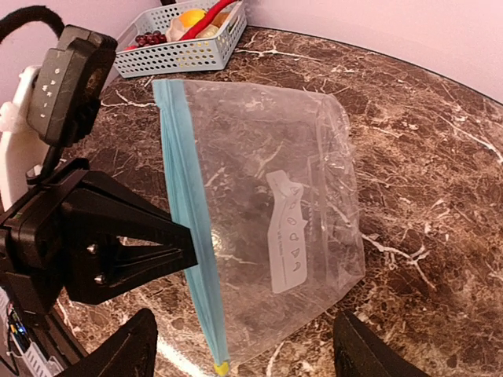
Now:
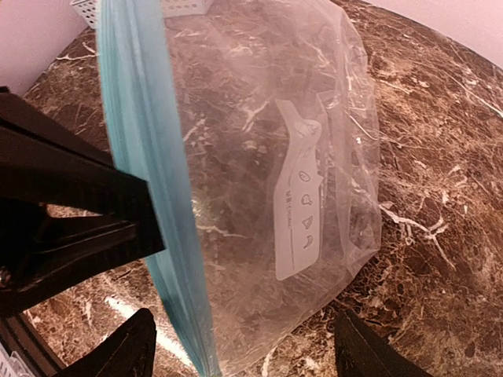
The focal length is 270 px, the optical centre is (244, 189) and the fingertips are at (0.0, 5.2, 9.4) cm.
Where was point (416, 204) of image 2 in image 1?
[400, 235]
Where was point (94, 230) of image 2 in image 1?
[156, 253]
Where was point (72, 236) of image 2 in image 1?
[141, 256]
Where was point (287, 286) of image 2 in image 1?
[288, 302]
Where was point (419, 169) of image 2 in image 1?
[404, 205]
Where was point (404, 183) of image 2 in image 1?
[389, 217]
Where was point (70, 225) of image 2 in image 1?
[137, 250]
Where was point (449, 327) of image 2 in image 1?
[430, 340]
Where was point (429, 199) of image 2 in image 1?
[412, 231]
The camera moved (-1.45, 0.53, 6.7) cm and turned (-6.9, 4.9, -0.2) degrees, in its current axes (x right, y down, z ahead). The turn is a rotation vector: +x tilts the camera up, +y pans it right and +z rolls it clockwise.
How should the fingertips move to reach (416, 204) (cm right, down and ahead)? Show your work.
Same point in image 1: (400, 235)
Lens distortion: too large to triangulate
Estimated depth ≈ 23.8 cm
Right of the camera ≈ 17.8 cm
Down from the camera ≈ 1.6 cm
Offset = (right, down, depth) − fingertips = (17.8, 1.6, 23.8) − (0.0, 5.2, 9.4) = (17.8, -3.6, 14.4) cm
Would the fingertips close on that exact spot? no
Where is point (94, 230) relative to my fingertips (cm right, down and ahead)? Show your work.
Same point in image 1: (156, 253)
Lens distortion: too large to triangulate
Estimated depth ≈ 7.7 cm
Right of the camera ≈ -4.8 cm
Down from the camera ≈ 1.3 cm
Offset = (right, down, depth) − fingertips = (-4.8, 1.3, 7.7) − (0.0, 5.2, 9.4) = (-4.8, -3.9, -1.7) cm
Would the fingertips close on that exact spot? no
